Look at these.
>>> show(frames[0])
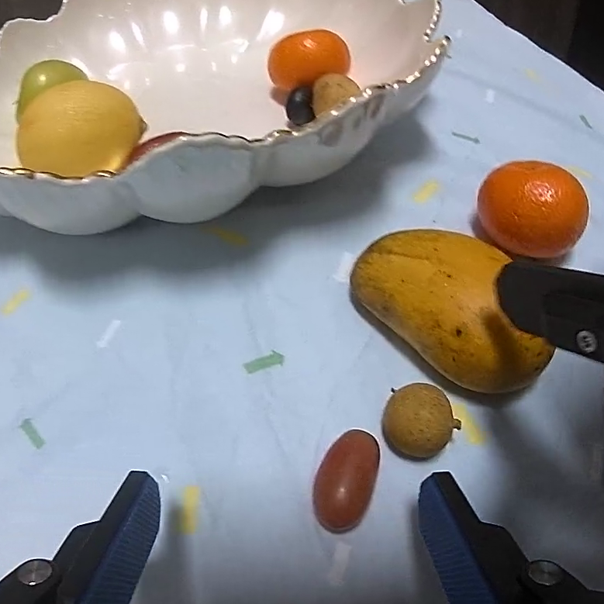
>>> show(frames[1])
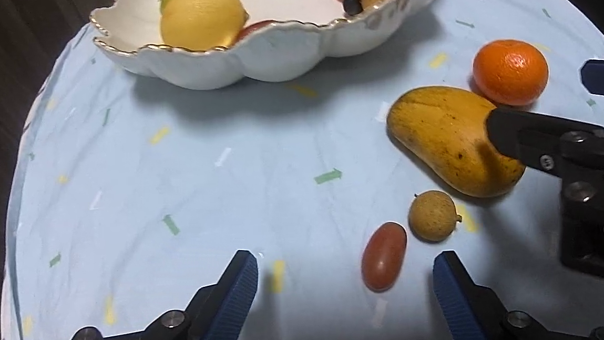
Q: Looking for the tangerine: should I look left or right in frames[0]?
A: right
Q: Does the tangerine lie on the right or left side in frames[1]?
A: right
